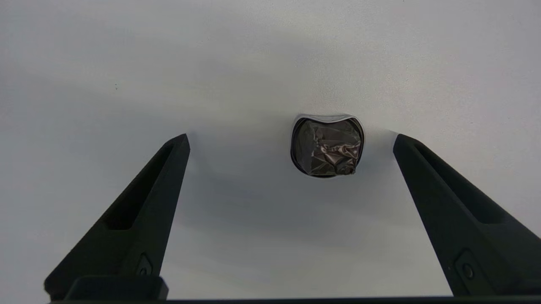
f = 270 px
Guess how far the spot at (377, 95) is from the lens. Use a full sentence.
The spot at (377, 95) appears at a camera distance of 12.6 centimeters.
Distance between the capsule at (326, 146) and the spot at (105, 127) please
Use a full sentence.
In the real scene, the capsule at (326, 146) and the spot at (105, 127) are separated by 11.1 centimeters, point to point.
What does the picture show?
A small, dark, crumpled object with a silvery rim sits on a pale surface between two black gripper fingers.
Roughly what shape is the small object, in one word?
Round
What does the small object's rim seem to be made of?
It looks like thin, shiny metal.
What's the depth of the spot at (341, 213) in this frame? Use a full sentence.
The distance from the camera to the spot at (341, 213) is 14.2 centimeters.
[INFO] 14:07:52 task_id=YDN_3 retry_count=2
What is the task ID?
It's YDN_3
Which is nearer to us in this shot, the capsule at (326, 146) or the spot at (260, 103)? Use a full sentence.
Looking at the capsule at (326, 146) and the spot at (260, 103), the camera sits closer to the capsule at (326, 146).
